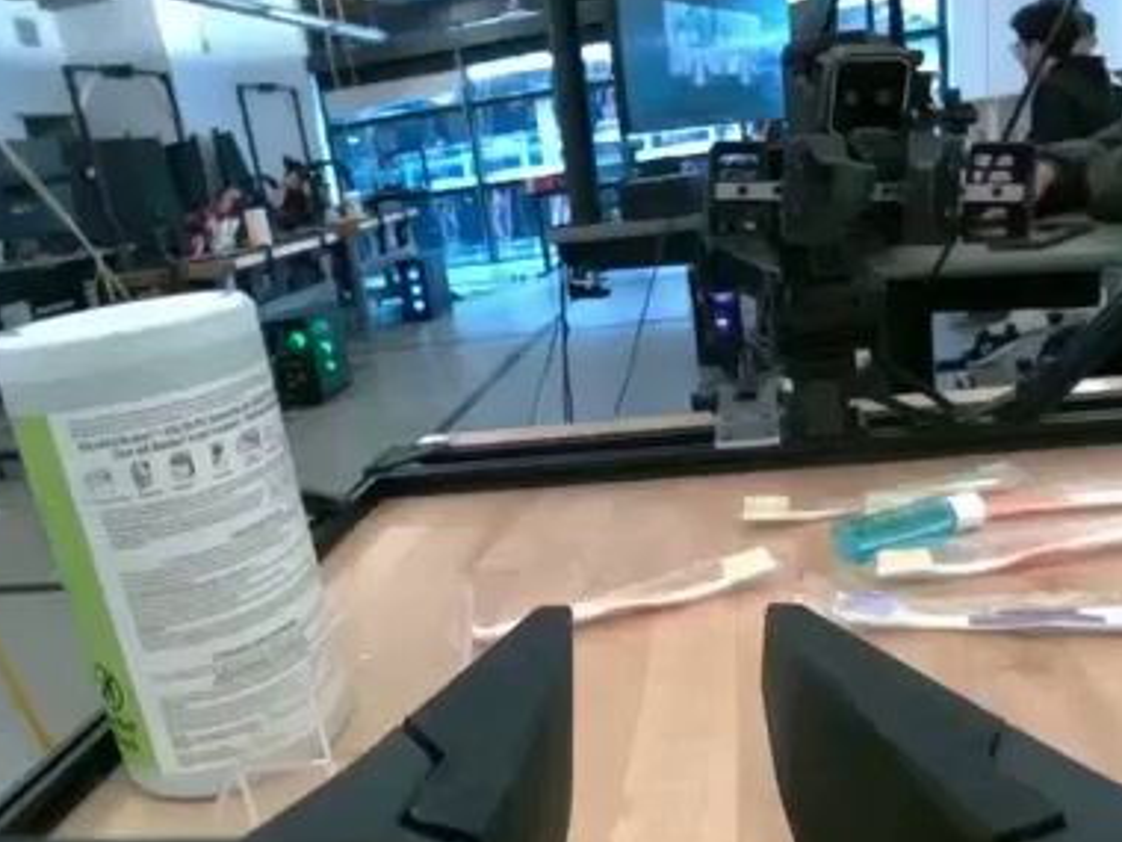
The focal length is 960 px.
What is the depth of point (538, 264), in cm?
553.0
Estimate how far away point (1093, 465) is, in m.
0.654
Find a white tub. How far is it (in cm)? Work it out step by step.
Pixel: (184, 533)
Opposite edges: (62, 576), (304, 512)
Size in pixels = √((304 - 62)² + (576 - 512)²) = 250 px
Physical size ≈ 10.1 cm
Depth = focal length × physical size / size in pixels = 960 × 10.1 / 250 = 38.8 cm
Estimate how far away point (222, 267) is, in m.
4.571
